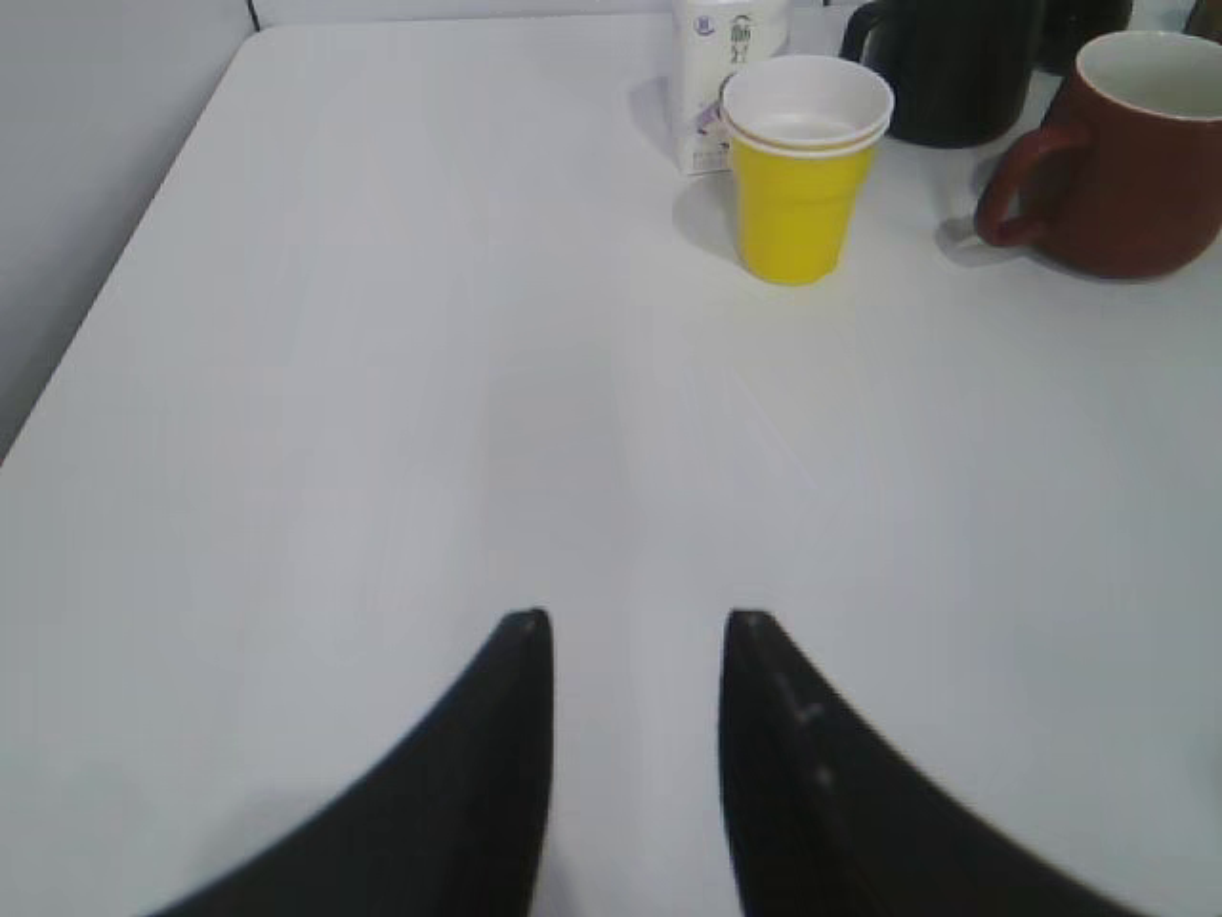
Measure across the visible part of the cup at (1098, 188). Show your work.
Physical span ≈ 10.4 cm
Endpoints: (1098, 39), (1098, 274)
Apparent span = 274 - 39 = 235 px
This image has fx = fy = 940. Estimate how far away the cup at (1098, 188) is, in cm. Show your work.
Depth = focal length * physical span / apparent span = 940 * 10.4 / 235 = 41.6 cm
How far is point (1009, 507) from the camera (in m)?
0.356
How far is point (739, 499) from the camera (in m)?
0.364
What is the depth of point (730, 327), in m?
0.431
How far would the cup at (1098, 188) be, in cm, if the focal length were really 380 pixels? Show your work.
Depth = focal length * physical span / apparent span = 380 * 10.4 / 235 = 16.8 cm
